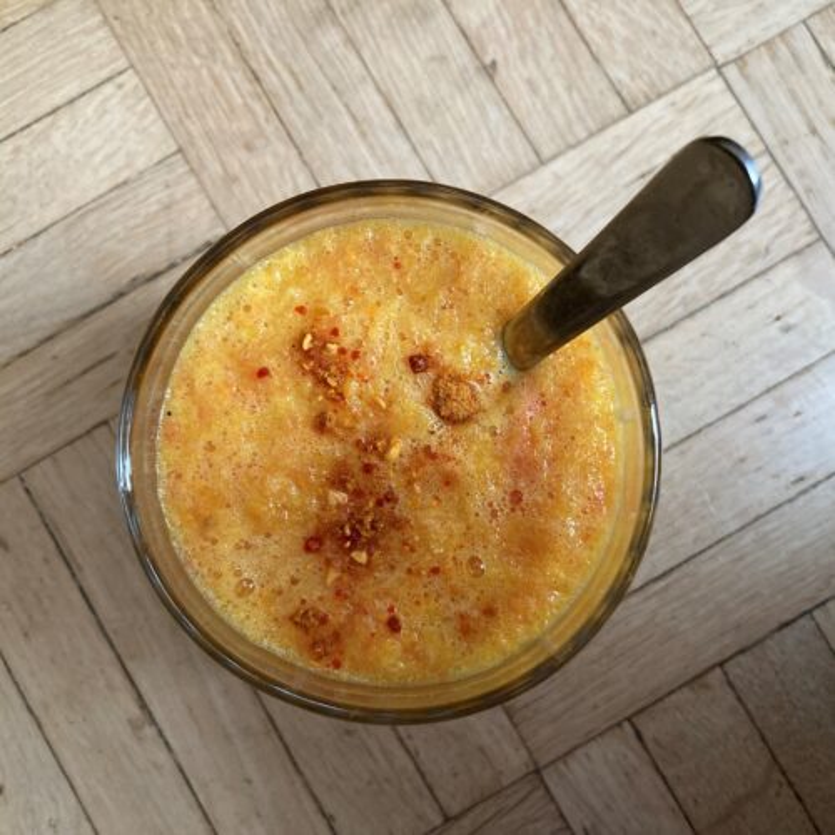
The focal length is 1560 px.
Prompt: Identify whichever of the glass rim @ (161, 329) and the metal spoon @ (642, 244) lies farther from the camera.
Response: the glass rim

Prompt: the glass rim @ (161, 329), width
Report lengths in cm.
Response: roughly 9.0 centimeters

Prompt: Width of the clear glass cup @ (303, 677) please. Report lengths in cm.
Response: roughly 9.1 centimeters

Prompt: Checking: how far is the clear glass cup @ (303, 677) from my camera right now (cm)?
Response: roughly 26.6 centimeters

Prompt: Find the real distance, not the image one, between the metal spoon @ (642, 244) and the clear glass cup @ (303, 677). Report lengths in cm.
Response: roughly 10.2 centimeters

